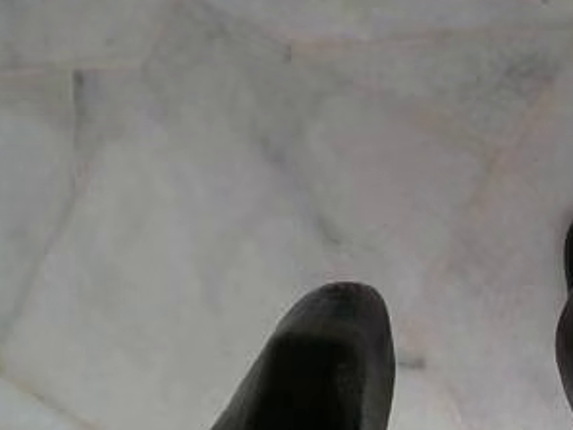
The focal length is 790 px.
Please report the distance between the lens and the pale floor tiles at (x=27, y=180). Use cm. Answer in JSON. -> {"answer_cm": 77.2}
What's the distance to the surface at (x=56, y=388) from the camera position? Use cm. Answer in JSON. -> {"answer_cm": 75.4}
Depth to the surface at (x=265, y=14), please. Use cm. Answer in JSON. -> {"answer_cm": 70.2}
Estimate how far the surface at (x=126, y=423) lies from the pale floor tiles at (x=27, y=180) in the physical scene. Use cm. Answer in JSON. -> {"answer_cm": 24.0}
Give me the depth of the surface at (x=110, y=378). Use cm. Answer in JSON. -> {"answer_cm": 73.8}
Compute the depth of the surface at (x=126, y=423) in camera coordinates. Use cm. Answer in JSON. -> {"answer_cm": 73.2}
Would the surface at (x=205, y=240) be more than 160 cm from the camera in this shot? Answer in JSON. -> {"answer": false}
